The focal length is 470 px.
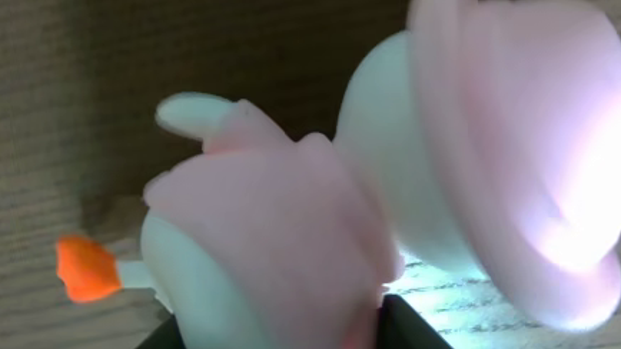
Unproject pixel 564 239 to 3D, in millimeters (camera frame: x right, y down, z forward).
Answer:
(42, 11, 80)

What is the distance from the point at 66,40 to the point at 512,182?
0.104 m

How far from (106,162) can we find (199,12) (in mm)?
46

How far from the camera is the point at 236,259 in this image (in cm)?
7.4

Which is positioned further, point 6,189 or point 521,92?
point 6,189

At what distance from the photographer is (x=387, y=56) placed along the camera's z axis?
84 millimetres

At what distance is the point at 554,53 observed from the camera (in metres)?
0.078

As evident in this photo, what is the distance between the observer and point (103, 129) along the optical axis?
0.117m

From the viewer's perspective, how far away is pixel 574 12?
0.082 meters

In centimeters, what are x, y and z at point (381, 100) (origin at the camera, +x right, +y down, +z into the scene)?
(1.2, -1.3, 8.2)

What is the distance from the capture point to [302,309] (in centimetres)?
7.6

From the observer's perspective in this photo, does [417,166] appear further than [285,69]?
No

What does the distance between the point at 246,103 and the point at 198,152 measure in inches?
0.75

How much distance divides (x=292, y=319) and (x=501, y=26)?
0.060 meters

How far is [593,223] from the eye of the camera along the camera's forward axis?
0.081m

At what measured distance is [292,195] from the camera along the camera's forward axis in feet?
0.263

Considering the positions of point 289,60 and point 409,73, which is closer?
point 409,73

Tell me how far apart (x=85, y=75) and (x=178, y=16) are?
0.028 metres

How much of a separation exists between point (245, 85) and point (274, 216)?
0.157 ft

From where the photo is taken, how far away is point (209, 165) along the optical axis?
0.083 metres

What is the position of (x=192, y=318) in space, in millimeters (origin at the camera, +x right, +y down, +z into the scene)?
(-20, 24, 78)
